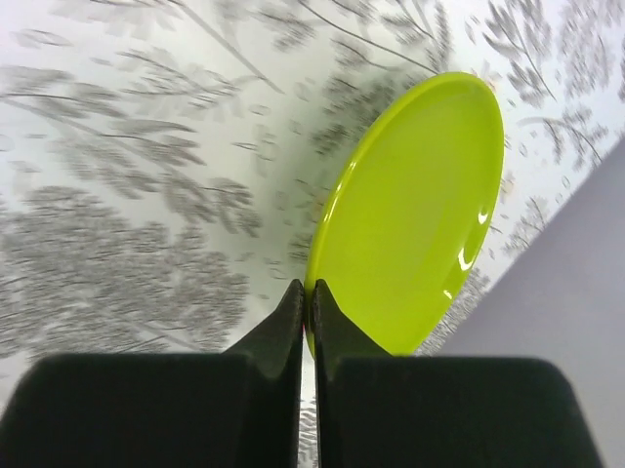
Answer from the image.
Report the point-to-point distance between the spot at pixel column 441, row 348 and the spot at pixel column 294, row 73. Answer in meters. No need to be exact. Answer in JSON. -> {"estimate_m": 0.22}
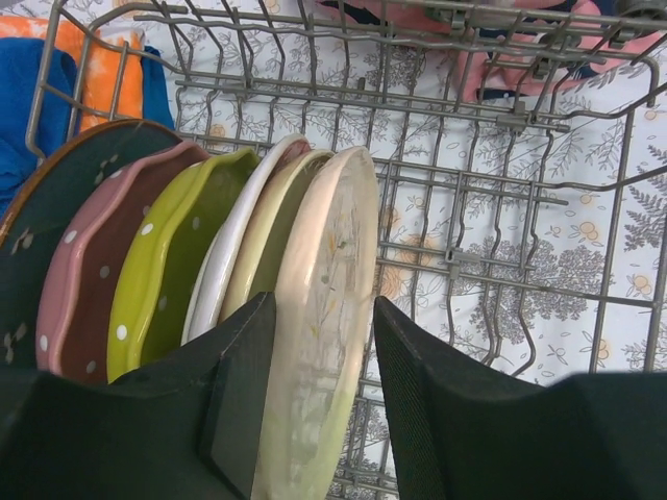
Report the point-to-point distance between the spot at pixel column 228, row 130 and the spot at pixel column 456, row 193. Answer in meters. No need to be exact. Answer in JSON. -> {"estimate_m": 0.21}
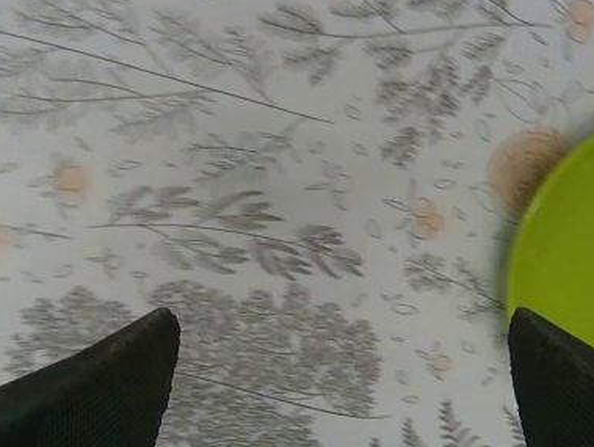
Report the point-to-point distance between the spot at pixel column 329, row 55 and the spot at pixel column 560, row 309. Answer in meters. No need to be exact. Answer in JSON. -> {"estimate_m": 0.15}
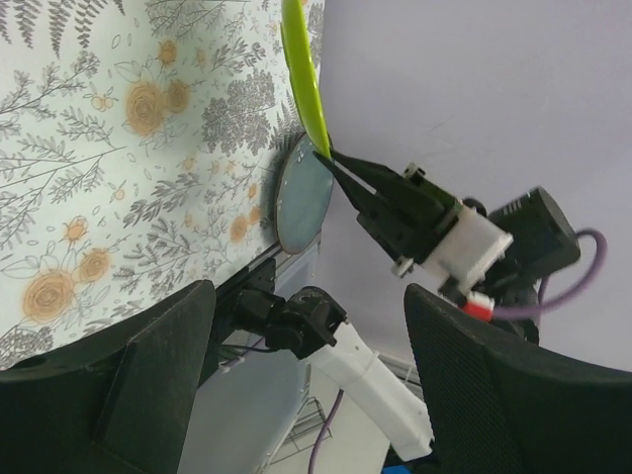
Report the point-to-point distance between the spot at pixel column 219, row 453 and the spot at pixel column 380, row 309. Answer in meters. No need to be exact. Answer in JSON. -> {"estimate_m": 0.41}
